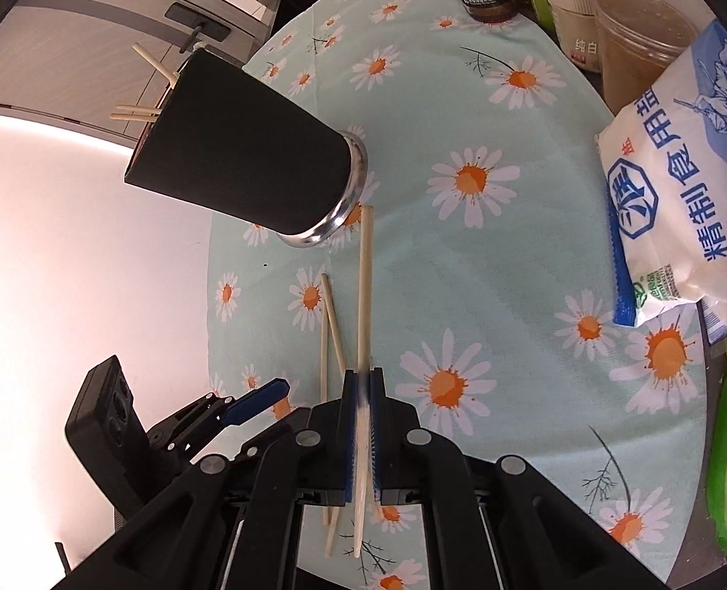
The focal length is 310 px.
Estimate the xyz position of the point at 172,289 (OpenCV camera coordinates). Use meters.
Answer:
(-0.945, -0.033, 1.298)

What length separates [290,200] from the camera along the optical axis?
8.39 inches

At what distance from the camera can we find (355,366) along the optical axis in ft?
0.70

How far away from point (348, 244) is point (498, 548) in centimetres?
21.6

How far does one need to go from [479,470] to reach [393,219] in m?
0.18

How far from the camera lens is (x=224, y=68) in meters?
0.14

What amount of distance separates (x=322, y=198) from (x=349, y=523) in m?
0.26

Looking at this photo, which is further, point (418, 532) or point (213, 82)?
point (418, 532)

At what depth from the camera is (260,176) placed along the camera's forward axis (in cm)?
18.4

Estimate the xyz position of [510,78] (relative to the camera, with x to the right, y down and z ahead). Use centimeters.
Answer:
(11.0, -16.4, 16.6)

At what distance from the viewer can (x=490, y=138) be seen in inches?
6.89

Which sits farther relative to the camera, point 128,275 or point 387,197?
point 128,275

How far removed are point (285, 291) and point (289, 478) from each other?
0.22m

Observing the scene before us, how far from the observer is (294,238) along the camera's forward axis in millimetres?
266

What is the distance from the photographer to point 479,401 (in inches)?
6.27

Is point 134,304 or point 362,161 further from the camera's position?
point 134,304

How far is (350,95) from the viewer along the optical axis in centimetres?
26.7

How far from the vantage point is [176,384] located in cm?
121.2

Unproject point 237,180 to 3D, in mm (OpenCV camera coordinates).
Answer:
(-82, -75, 177)

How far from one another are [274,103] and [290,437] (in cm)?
19.7

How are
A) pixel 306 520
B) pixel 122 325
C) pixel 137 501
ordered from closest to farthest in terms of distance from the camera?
pixel 137 501 → pixel 306 520 → pixel 122 325

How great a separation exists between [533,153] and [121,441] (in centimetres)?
29.8

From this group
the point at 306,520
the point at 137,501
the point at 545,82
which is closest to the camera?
the point at 137,501
